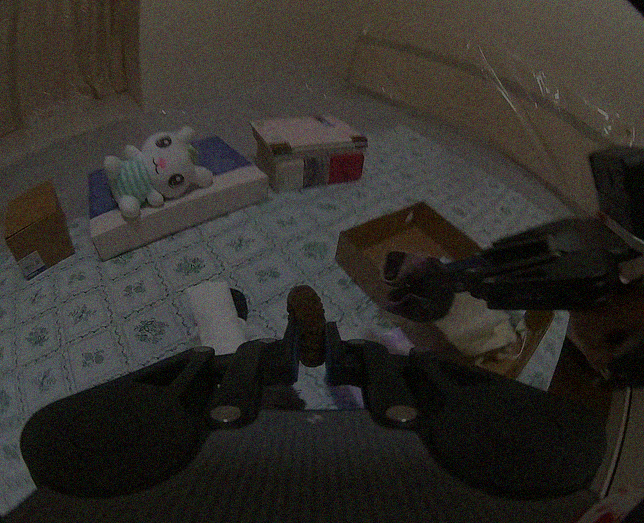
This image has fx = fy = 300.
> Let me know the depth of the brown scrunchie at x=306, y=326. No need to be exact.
I'd say 14 cm.
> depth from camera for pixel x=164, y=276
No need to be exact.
I'd say 44 cm.
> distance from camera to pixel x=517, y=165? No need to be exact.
Looks like 107 cm.
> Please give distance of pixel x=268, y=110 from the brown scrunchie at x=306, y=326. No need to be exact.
About 112 cm apart.
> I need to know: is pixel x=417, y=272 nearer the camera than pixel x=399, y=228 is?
yes
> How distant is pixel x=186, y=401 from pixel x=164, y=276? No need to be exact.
Estimated: 43 cm.
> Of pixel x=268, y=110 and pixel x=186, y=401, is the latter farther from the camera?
no
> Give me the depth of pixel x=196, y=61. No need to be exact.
104 cm, roughly.
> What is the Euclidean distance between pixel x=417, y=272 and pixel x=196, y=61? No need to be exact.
I'd say 133 cm.
